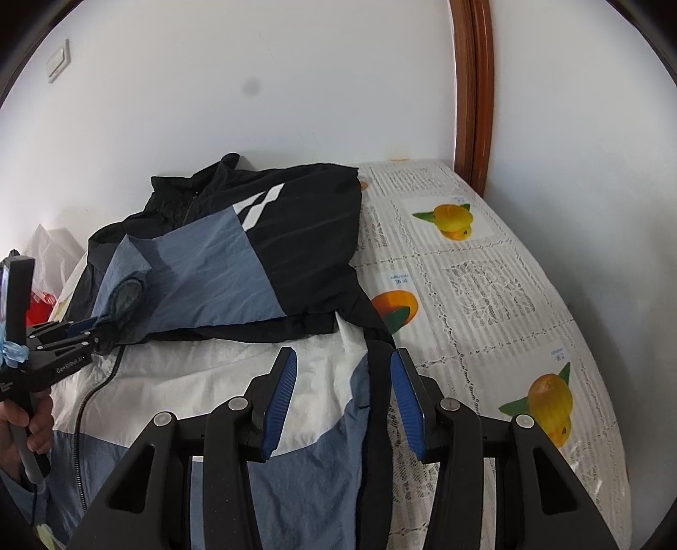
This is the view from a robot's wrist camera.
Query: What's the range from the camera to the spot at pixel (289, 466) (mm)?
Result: Approximately 135 mm.
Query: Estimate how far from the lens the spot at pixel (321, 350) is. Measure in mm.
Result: About 195 mm from the camera.
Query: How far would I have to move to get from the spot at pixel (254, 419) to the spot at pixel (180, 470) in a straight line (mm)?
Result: Straight line: 30 mm.
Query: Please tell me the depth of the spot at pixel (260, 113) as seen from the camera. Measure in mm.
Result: 366 mm.
